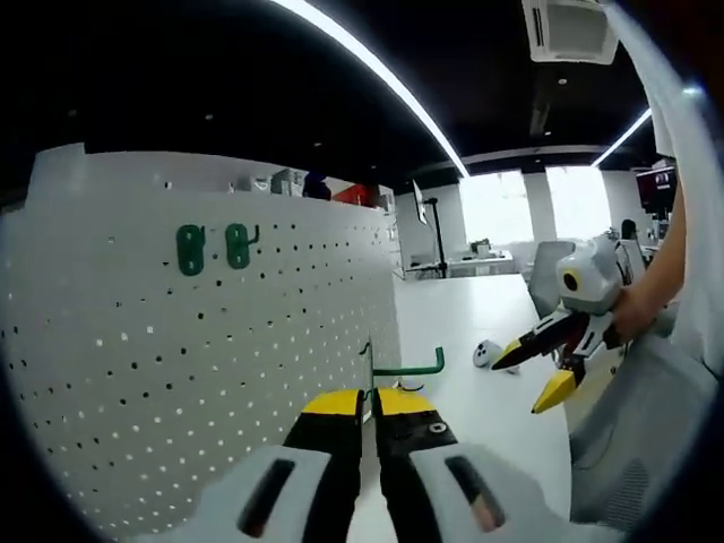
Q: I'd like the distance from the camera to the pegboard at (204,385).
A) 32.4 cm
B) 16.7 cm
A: B
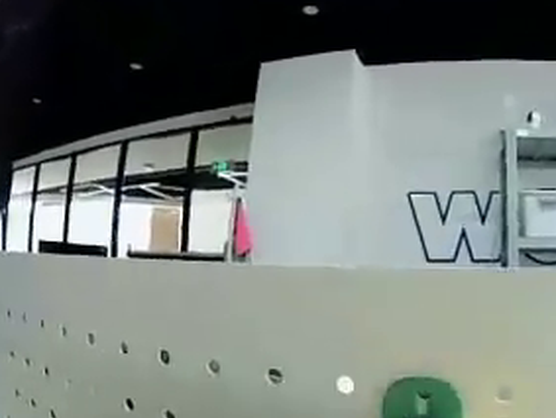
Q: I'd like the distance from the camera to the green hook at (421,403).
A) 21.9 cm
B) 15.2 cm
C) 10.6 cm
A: C
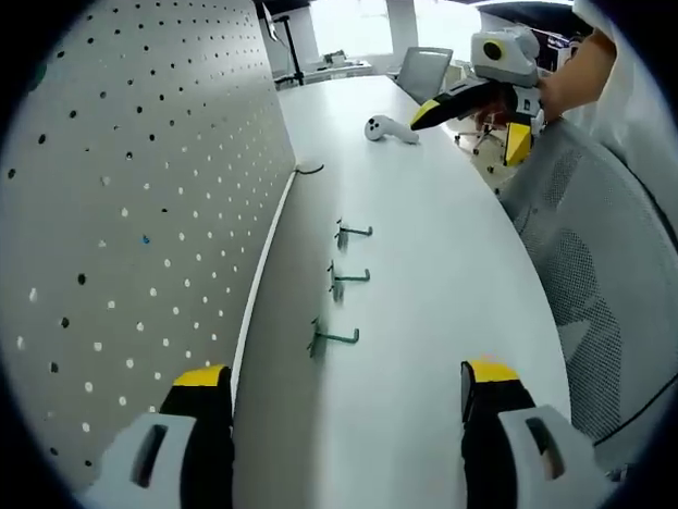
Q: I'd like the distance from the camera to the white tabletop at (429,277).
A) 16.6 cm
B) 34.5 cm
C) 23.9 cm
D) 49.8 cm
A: C
